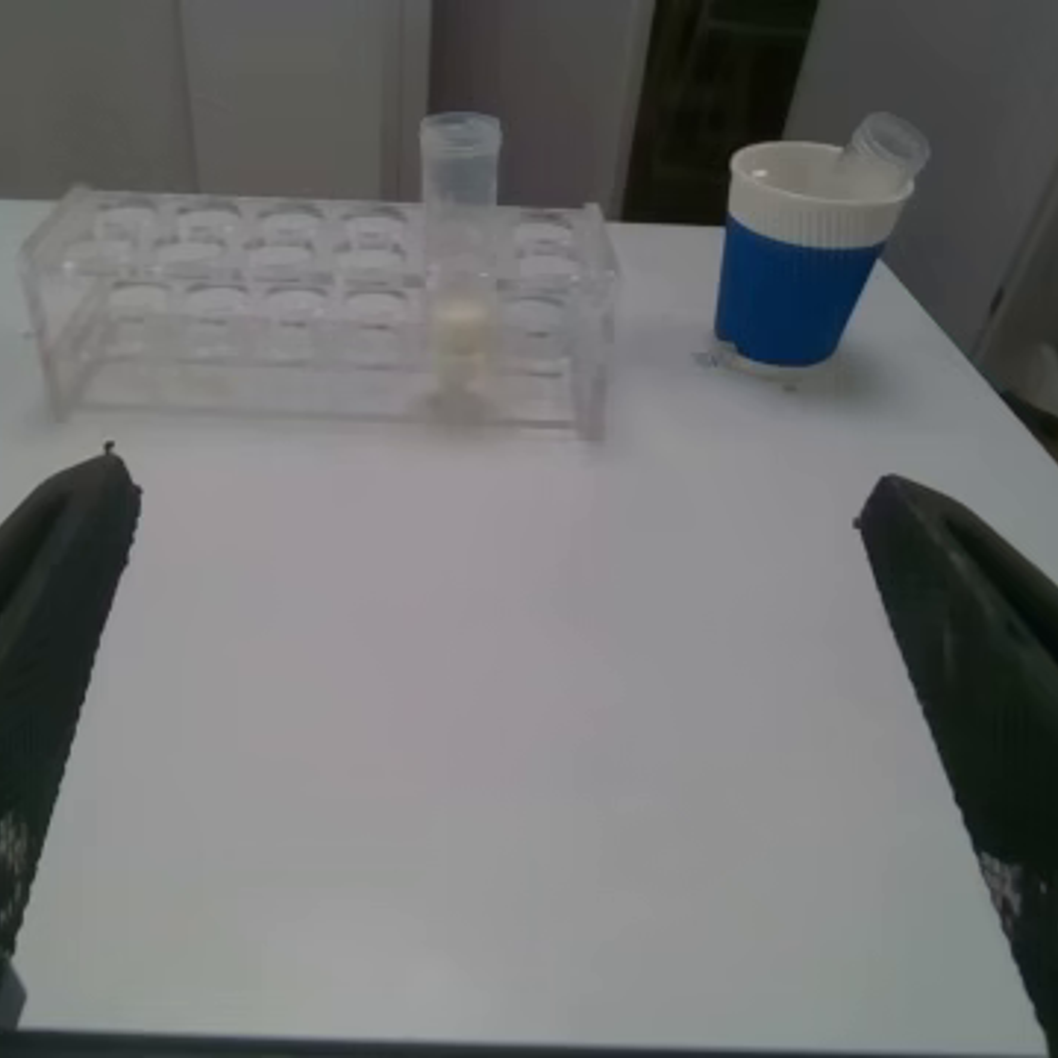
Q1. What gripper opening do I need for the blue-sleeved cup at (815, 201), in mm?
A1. 64 millimeters

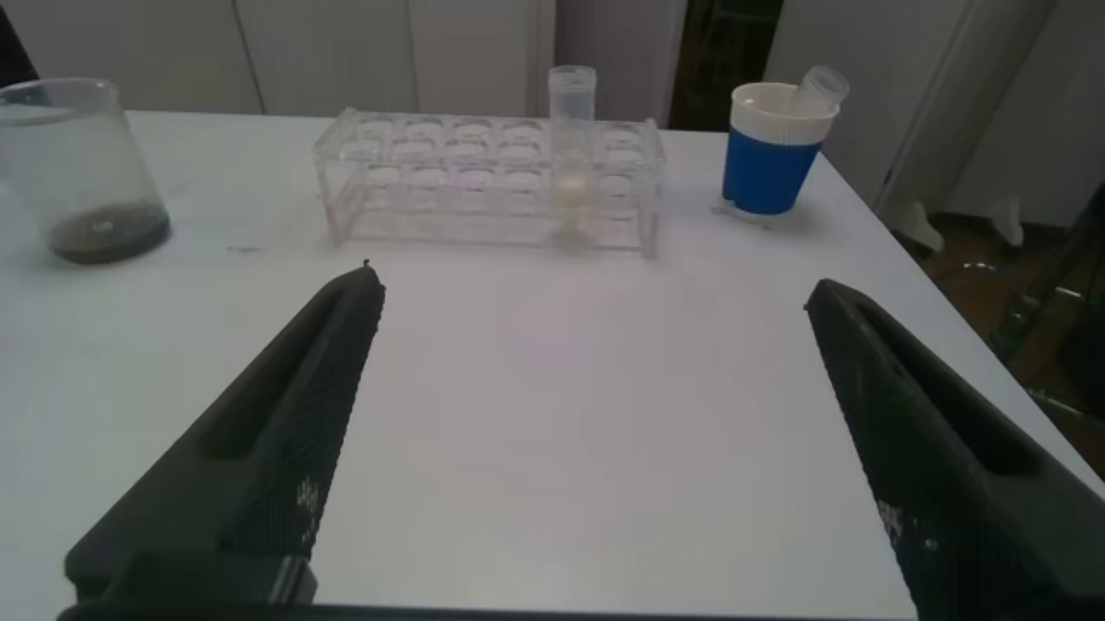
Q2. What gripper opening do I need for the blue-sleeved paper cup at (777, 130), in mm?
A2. 67 millimeters

